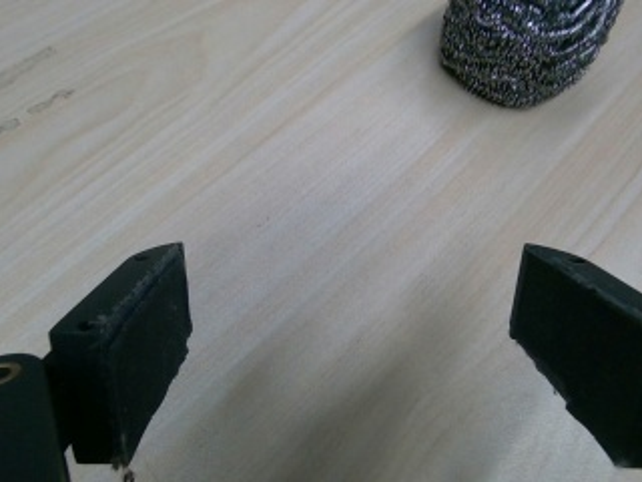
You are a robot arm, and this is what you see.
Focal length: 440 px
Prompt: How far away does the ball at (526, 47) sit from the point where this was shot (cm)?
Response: Somewhere near 14.6cm.

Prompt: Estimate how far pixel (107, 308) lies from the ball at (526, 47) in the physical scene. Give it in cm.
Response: Straight line: 14.9cm.

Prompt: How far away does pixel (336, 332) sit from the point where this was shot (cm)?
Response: It's about 13.4cm away.

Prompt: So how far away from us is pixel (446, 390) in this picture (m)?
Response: Close to 0.128m.

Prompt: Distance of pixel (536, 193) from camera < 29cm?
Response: Yes

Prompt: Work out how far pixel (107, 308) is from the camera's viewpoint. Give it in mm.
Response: 70mm, roughly.

